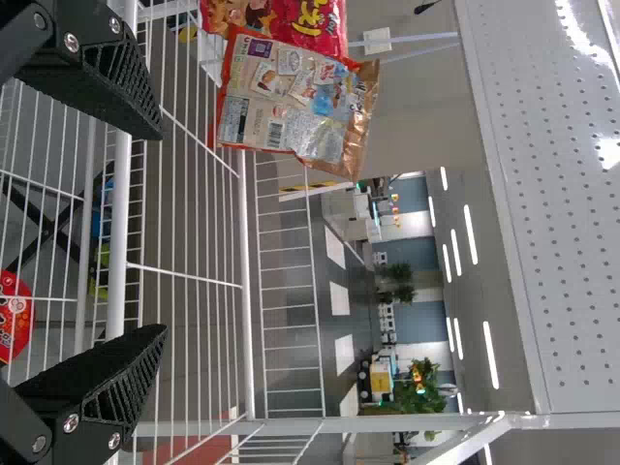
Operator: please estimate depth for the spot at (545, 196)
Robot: 47.2 centimeters from the camera.
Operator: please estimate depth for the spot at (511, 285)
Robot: 46.2 centimeters from the camera.
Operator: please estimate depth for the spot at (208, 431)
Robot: 49.8 centimeters from the camera.
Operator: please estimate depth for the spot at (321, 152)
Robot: 51.9 centimeters from the camera.
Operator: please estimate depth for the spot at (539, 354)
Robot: 43.5 centimeters from the camera.
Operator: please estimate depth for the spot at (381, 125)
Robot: 173.4 centimeters from the camera.
